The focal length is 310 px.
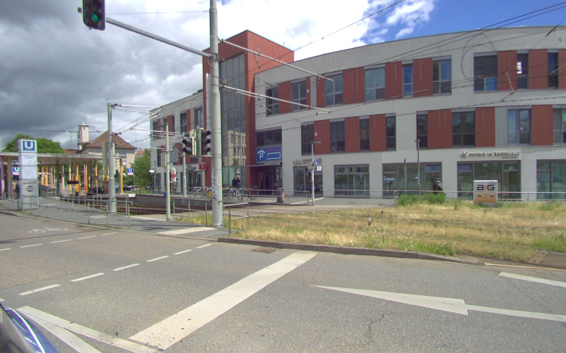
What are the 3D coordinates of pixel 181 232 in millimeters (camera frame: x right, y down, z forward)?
(-3186, 1694, 9634)

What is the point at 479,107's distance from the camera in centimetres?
2328

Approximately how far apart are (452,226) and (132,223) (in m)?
11.5

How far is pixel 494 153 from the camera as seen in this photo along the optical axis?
2315 centimetres

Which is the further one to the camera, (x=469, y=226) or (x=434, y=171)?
(x=434, y=171)

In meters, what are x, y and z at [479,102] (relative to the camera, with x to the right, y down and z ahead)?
(14.58, -5.39, 23.31)

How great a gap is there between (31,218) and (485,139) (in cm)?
2878

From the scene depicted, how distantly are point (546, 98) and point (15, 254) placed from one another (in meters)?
30.6

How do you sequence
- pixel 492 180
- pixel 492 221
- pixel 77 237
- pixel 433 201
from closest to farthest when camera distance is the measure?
pixel 77 237, pixel 492 221, pixel 492 180, pixel 433 201

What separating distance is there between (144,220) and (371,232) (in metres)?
9.63

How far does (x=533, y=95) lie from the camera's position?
2281cm

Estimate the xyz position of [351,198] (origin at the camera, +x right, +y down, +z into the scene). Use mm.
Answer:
(5704, 1784, 25787)

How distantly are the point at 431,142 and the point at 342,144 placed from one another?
22.5ft

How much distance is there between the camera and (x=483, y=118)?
23.3m

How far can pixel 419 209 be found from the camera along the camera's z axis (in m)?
15.7

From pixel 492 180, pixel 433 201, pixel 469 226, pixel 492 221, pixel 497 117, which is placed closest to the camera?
pixel 469 226

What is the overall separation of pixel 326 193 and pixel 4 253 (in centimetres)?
2269

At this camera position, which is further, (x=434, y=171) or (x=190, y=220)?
(x=434, y=171)

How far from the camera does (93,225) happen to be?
11.9m

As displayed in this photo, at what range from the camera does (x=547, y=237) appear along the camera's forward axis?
7.29m

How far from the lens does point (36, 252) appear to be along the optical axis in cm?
699

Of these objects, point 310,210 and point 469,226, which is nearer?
point 469,226

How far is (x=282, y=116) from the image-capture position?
29630mm
